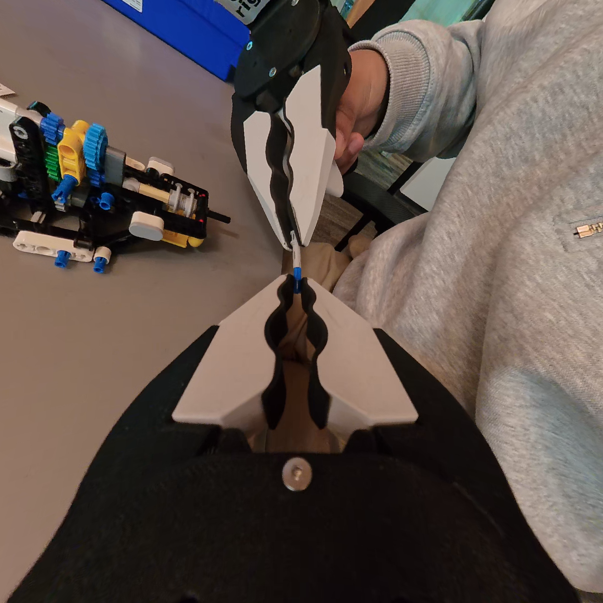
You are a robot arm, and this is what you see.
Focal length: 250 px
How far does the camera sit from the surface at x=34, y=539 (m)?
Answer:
0.091
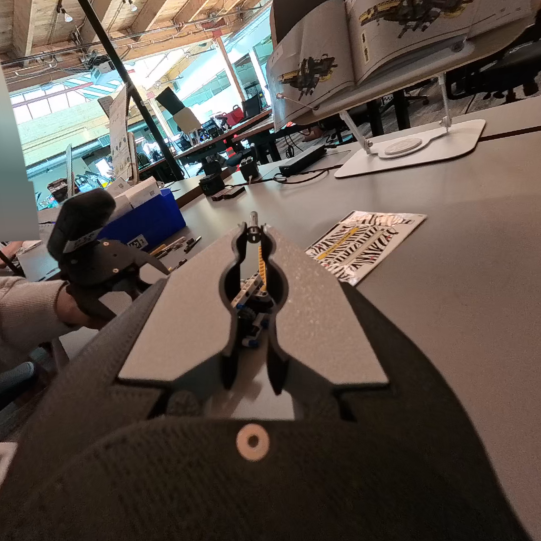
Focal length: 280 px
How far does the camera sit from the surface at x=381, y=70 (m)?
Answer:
0.379
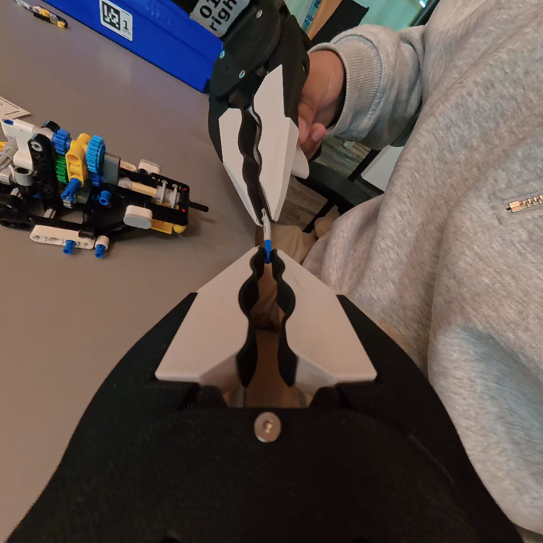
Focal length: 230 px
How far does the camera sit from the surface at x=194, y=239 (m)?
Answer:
0.212
